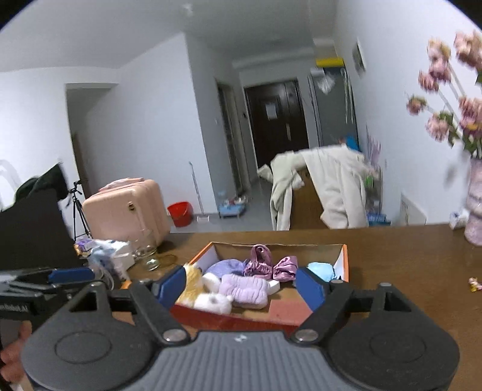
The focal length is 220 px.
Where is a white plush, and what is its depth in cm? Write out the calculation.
Position in the image: (214, 302)
Endpoints: (195, 299), (232, 306)
Size in the image = √((232 − 195)² + (306 − 299)²) = 38 px
Real size ≈ 6.6 cm
Depth = focal length × real size ÷ size in the image = 220 × 6.6 ÷ 38 = 38.2 cm
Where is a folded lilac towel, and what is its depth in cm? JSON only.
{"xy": [244, 288], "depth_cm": 40.7}
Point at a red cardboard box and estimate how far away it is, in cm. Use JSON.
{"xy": [241, 320], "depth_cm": 31.2}
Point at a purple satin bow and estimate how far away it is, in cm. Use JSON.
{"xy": [268, 267], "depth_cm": 45.9}
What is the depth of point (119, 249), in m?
0.599
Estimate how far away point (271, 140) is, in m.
4.558
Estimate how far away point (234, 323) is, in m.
0.321
